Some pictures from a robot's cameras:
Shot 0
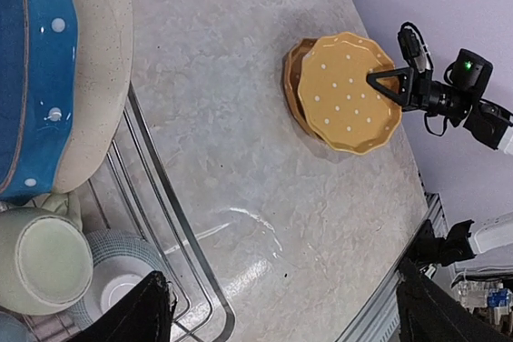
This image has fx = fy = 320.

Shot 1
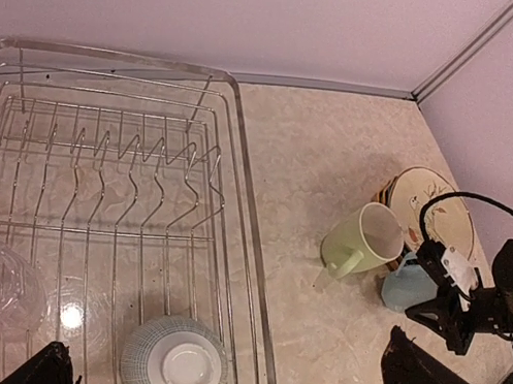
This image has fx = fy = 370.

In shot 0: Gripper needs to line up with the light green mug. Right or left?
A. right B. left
B. left
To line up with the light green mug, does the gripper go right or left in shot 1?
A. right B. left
A. right
